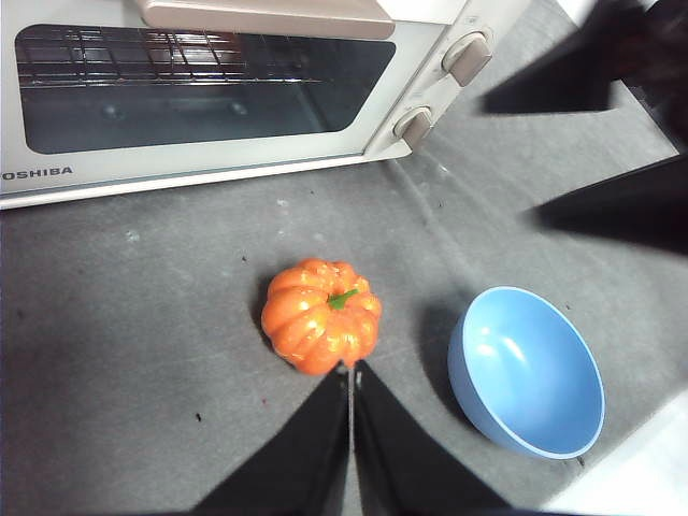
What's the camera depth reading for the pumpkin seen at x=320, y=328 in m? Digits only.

0.321

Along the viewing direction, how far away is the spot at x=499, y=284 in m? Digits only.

0.491

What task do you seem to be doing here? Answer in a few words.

Probably picking up the toy pumpkin

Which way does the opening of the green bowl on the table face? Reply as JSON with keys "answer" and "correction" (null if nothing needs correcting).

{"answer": "up and toward the right of the view", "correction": "the bowl is blue, not green"}

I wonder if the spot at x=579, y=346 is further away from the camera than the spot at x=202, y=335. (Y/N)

Y

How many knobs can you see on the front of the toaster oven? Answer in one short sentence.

I can see two knobs on the oven.

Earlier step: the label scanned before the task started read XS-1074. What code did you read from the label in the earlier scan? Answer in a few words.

XS-1074

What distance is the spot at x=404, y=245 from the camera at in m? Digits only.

0.459

